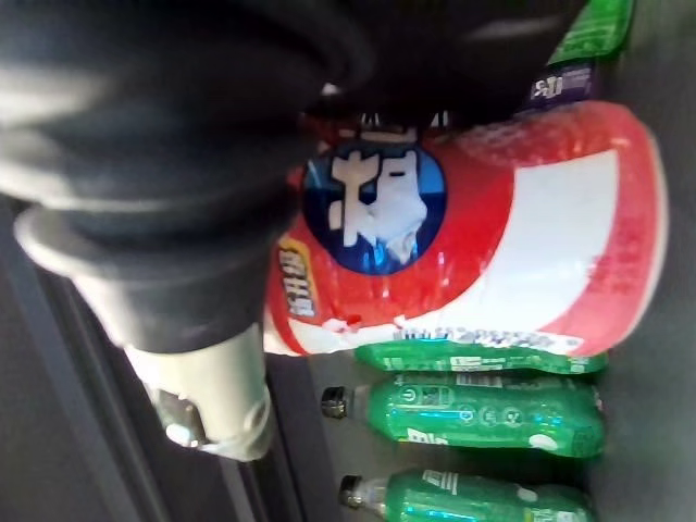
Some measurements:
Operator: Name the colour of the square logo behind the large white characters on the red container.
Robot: It's a circle, not a square; it's blue
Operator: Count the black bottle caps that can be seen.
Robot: Two
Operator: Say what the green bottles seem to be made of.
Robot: Clear green plastic
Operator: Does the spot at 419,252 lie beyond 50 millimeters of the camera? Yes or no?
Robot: Yes.
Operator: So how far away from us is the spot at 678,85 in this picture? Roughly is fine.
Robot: The spot at 678,85 sits about 125 millimeters away.
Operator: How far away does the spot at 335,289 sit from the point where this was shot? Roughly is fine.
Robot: The spot at 335,289 sits about 83 millimeters away.
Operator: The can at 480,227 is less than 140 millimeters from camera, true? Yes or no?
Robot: Yes.
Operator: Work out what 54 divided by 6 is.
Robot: 9
